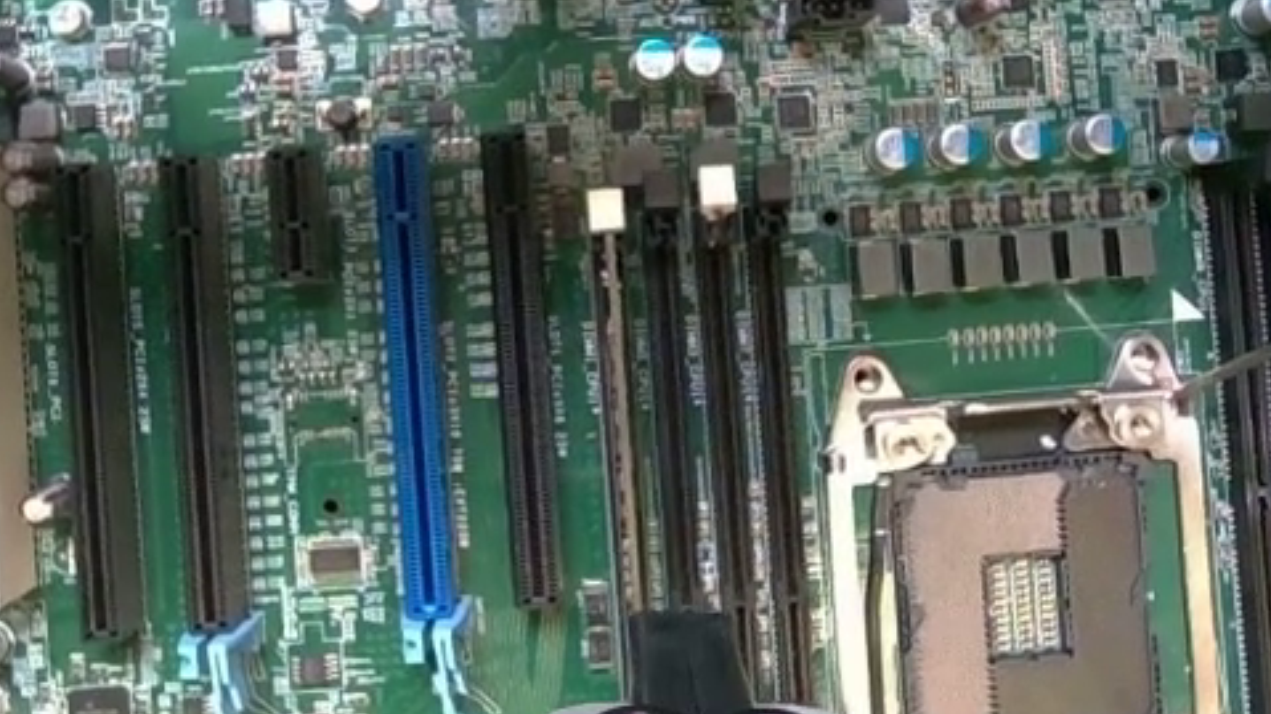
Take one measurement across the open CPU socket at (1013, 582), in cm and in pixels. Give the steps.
Actual size ≈ 7.8 cm
Endpoints: (830, 596), (1211, 567)
Apparent size = √((1211 - 830)² + (596 - 567)²) = 382 px
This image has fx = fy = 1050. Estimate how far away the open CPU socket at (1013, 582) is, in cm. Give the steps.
Distance from the camera = focal length · actual size / apparent size = 1050 · 7.8 / 382 = 21.4 cm
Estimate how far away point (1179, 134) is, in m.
0.211
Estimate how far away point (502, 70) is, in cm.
20.8
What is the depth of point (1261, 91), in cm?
20.6
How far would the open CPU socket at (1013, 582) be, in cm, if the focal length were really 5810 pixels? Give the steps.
Distance from the camera = focal length · actual size / apparent size = 5810 · 7.8 / 382 = 118.6 cm
